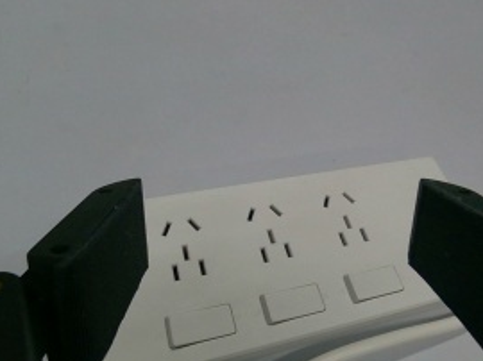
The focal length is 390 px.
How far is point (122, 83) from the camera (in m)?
0.273
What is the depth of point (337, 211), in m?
0.215
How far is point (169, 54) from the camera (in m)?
0.294
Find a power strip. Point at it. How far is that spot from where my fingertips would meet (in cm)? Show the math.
Where the fingertips would meet: at (288, 207), depth ≈ 11.2 cm
Power strip: at (281, 276), depth ≈ 19.1 cm
Forward = object depth - fingertip depth = 19.1 - 11.2 = 7.9 cm
Right of the fingertips ≈ 0.4 cm
Down from the fingertips ≈ 3.5 cm
Distance = √(forward² + right² + down²) = √(7.9² + 0.4² + 3.5²) = 8.6 cm
